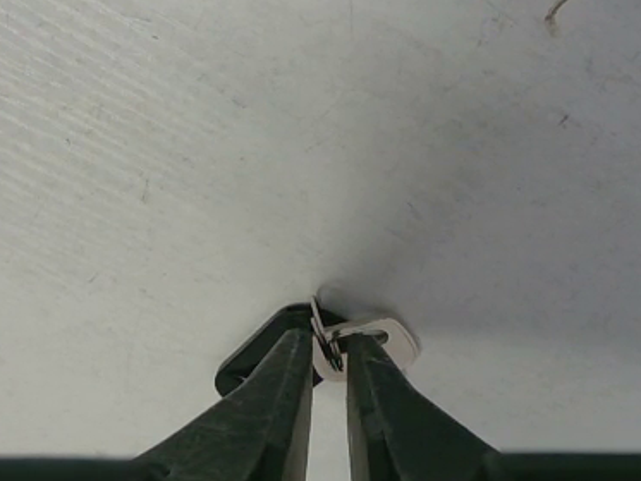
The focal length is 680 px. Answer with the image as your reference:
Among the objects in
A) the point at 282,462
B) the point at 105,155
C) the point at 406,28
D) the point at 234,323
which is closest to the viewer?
the point at 282,462

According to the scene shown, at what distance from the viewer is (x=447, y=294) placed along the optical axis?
0.146 m

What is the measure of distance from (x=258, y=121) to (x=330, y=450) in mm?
115

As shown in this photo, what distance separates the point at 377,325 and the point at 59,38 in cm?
8.7

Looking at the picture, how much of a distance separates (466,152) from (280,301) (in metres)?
0.059

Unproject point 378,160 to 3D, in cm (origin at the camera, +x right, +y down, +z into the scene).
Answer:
(1.1, -1.5, 12.5)

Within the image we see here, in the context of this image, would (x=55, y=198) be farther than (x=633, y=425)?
No

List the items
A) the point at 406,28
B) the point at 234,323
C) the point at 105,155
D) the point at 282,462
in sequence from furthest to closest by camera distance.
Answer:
the point at 234,323 → the point at 105,155 → the point at 406,28 → the point at 282,462

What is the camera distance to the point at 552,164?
0.391 feet

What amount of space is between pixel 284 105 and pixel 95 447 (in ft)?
0.500

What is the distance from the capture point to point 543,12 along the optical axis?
10.1 centimetres

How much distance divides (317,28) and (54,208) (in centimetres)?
7.4

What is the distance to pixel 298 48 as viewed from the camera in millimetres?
112

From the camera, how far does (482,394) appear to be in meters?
0.169

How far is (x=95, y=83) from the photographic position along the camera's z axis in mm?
123

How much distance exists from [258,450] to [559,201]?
7.6 cm

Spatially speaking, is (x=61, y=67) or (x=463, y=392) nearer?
(x=61, y=67)

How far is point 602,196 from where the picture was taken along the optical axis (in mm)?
122

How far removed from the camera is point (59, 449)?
0.227m

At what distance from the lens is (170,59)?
11.7cm

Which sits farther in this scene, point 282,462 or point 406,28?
point 406,28

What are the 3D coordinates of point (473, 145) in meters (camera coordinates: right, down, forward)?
(0.027, -0.017, 0.119)

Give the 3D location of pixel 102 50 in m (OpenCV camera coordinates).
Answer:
(-0.038, -0.033, 0.119)
